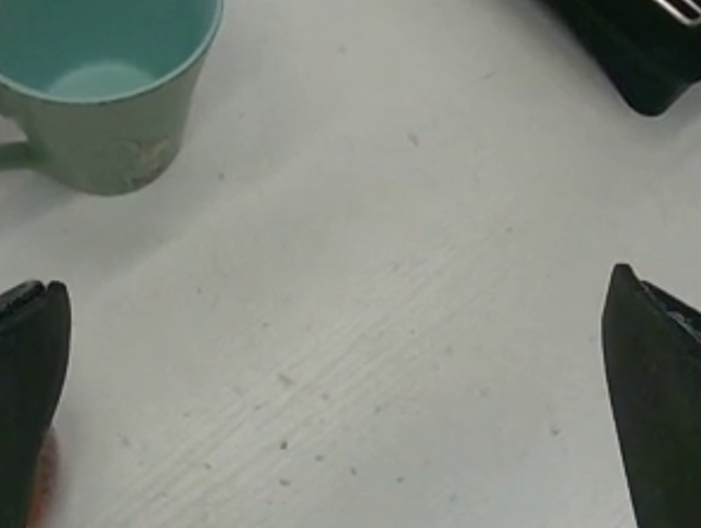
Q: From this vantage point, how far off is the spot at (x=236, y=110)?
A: 46.8 cm, roughly.
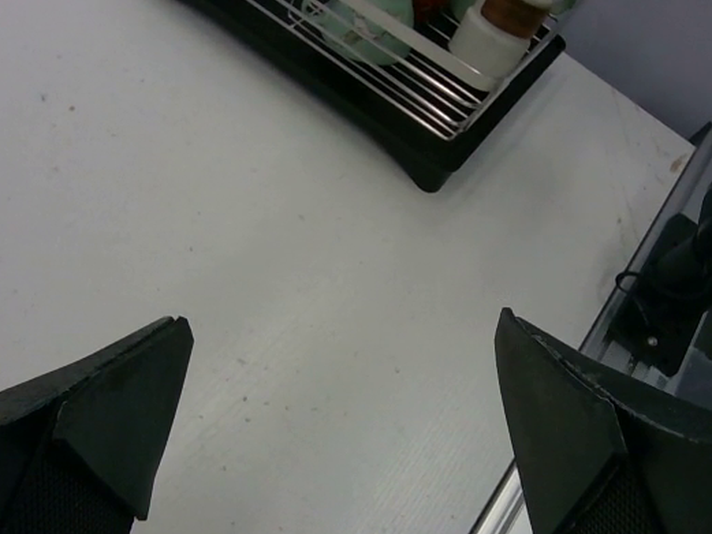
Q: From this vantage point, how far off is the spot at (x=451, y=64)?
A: 41.5 cm, roughly.
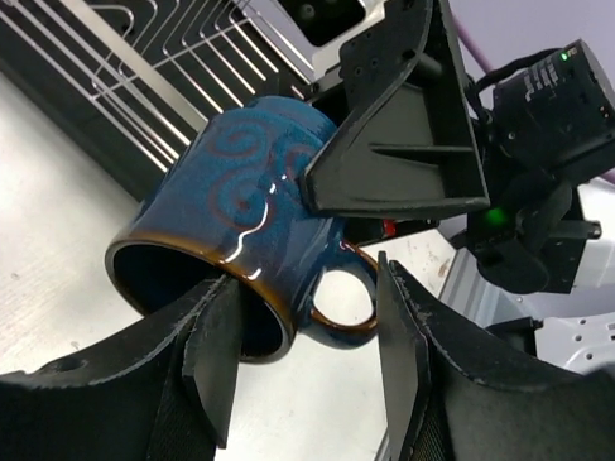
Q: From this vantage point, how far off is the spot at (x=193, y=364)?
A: 9.5 cm, roughly.
